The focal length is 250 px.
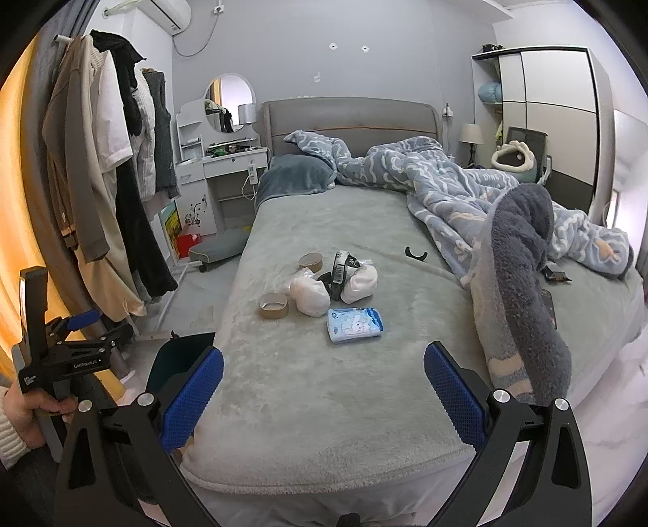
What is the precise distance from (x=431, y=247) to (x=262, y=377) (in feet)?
1.61

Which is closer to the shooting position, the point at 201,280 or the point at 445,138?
the point at 201,280

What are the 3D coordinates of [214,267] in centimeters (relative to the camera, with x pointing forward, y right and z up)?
(150.4, -70.6, 3.4)

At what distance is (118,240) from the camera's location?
572mm

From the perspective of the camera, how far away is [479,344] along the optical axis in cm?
29.4

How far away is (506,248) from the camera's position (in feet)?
0.78

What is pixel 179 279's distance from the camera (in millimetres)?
1312

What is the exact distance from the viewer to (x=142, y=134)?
78.0 cm

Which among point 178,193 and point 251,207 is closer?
point 178,193

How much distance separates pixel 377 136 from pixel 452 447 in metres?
2.06

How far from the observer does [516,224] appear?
0.841 feet

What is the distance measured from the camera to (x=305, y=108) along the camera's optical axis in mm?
1668

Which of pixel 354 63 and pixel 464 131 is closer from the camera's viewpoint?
pixel 354 63

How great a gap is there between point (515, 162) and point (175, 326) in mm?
2533

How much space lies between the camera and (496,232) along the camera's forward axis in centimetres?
25.7

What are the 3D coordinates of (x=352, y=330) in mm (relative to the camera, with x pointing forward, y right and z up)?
(329, 39, -78)

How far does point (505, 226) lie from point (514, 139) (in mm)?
2181
